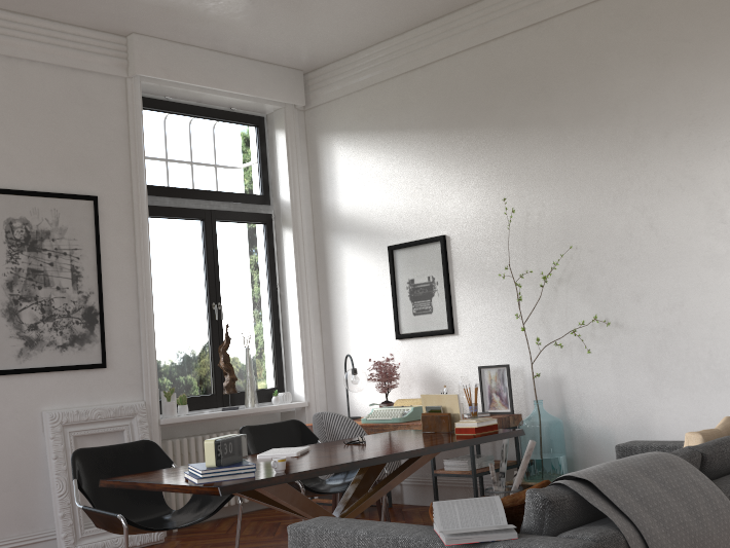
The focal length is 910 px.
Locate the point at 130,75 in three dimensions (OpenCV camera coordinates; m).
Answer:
(-1.89, -1.60, 7.32)

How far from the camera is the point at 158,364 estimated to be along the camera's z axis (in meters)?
7.58

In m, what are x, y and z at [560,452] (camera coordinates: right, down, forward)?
(1.36, 1.24, 6.36)

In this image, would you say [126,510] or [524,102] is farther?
[524,102]

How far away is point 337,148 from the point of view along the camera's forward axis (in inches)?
331

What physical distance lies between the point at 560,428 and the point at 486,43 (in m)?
3.04

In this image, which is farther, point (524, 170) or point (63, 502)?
point (524, 170)

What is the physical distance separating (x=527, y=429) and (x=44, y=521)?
11.3 ft

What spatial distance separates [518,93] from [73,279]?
3.65 meters

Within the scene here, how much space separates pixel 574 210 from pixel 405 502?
2896 millimetres

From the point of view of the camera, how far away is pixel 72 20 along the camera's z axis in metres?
6.95

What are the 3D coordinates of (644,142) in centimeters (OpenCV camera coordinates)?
(192, -90, 625)

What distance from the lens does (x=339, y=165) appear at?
8.37 metres

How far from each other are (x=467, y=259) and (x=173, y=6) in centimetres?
300

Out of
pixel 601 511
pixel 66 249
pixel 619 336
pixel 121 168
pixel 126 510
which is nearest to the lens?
pixel 601 511

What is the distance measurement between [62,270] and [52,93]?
136cm

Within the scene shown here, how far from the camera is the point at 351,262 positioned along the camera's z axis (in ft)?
27.1

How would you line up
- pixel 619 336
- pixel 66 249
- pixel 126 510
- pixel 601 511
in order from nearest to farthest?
pixel 601 511 → pixel 126 510 → pixel 619 336 → pixel 66 249

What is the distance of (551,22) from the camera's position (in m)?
6.78

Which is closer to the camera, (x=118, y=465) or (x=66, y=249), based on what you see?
(x=118, y=465)

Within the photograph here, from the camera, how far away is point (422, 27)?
765cm

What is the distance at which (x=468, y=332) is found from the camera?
731cm

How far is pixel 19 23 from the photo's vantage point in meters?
6.72
